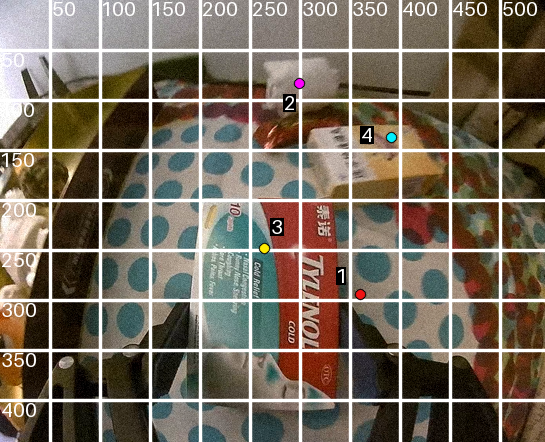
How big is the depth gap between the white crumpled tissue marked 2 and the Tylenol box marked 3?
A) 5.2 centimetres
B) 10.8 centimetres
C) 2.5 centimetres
A
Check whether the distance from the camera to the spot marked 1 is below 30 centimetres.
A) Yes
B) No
A
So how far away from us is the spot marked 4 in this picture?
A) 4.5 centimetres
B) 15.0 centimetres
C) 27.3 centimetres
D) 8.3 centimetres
B
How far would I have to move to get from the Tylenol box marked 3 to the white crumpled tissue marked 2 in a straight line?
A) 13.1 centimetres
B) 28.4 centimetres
A
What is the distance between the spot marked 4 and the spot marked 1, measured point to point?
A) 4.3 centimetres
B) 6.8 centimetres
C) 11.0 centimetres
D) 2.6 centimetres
C
